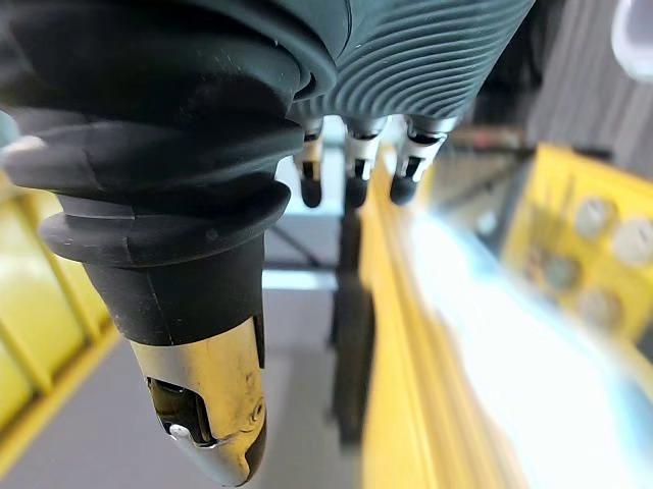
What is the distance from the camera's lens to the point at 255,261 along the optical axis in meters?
0.072

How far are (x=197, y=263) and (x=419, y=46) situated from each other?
6.8 cm

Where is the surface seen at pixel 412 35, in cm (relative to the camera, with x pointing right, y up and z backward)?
(2.0, 4.7, -6.6)

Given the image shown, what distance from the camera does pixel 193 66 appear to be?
0.043m

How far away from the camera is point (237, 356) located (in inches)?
3.17

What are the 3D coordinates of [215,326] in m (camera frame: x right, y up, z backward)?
(-0.024, -0.016, -0.071)

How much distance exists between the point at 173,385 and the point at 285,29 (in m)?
0.081

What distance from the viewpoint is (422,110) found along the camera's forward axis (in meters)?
0.094

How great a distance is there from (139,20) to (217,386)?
0.255 ft

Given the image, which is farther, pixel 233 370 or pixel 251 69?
pixel 233 370

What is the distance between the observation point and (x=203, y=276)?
0.063 meters

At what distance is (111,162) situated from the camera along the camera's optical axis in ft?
0.146

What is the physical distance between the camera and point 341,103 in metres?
0.086

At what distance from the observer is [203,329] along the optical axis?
7.0cm

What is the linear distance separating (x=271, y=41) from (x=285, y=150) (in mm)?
19

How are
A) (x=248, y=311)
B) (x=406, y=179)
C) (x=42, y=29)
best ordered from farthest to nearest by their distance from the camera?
(x=406, y=179)
(x=248, y=311)
(x=42, y=29)

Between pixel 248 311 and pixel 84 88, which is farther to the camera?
pixel 248 311

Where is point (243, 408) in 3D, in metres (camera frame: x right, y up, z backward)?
(-0.022, -0.046, -0.092)

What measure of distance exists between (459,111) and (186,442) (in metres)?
0.133

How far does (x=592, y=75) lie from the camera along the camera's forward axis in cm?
82.9

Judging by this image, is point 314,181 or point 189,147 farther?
point 314,181

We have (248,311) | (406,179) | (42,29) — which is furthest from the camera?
(406,179)
